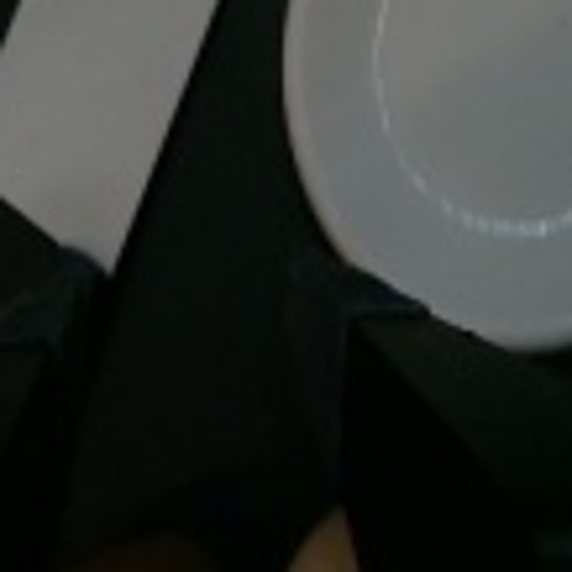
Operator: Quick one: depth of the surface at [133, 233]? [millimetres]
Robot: Its depth is about 233 millimetres.
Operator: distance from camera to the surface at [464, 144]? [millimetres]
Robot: Its depth is about 212 millimetres.
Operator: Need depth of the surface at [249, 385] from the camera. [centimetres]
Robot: Looks like 23 centimetres.
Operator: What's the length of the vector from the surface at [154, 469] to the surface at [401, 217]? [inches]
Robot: Somewhere around 3 inches.
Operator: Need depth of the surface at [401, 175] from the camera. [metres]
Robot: Roughly 0.21 metres from the viewpoint.
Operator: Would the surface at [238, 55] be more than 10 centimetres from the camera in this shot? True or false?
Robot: True
